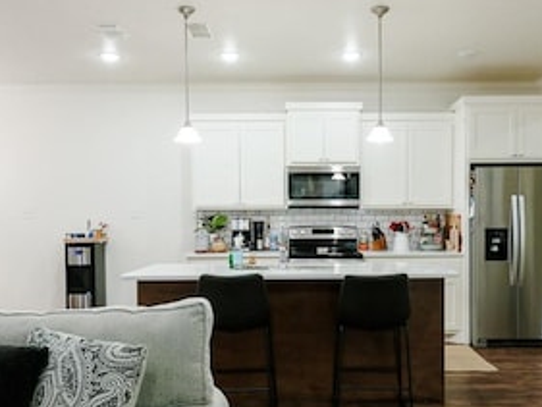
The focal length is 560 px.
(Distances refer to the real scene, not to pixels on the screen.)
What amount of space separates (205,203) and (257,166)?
64 centimetres

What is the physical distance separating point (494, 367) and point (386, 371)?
1.36m

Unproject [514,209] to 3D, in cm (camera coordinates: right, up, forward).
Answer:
(227, -6, 507)

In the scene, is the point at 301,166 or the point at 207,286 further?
the point at 301,166

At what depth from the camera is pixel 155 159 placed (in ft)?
19.4

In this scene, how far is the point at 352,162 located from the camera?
5498 mm

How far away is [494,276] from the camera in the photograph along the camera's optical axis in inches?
199

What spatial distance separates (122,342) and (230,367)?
1965 millimetres

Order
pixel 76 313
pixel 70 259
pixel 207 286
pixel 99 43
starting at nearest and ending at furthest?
pixel 76 313, pixel 207 286, pixel 99 43, pixel 70 259

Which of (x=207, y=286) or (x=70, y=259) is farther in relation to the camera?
(x=70, y=259)

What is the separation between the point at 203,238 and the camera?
575cm

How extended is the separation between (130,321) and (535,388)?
10.5 feet

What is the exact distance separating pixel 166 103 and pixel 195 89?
334 millimetres

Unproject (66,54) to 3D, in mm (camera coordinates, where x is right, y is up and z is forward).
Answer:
(-1738, 1254, 4953)

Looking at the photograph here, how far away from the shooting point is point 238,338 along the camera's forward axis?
12.0 ft

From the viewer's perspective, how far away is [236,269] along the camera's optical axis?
3.85 m

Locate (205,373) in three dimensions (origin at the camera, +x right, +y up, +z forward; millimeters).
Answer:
(-218, -576, 1853)

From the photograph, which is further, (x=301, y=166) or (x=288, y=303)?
(x=301, y=166)

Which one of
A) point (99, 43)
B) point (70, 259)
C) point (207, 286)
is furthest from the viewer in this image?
point (70, 259)

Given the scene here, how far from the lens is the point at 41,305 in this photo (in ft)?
19.3

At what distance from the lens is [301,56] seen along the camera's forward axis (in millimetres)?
4939

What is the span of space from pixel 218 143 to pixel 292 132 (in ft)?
2.43

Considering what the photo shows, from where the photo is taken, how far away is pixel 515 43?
4530mm
